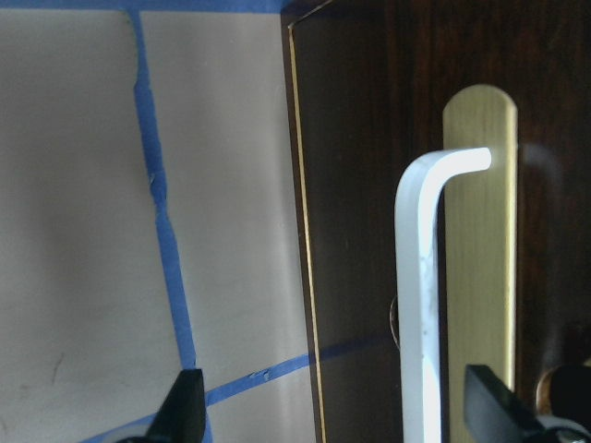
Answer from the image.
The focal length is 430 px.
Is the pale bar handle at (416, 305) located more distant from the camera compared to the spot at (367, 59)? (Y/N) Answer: N.
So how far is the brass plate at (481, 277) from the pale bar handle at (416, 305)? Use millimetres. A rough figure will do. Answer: 26
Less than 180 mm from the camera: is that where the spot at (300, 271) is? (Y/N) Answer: N.
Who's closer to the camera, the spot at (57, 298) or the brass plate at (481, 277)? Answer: brass plate at (481, 277)
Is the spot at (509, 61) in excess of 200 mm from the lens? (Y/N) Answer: N.
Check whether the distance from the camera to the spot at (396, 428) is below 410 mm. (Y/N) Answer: Y.
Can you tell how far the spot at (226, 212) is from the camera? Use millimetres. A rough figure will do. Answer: 278
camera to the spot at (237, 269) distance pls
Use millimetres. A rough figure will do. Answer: 289
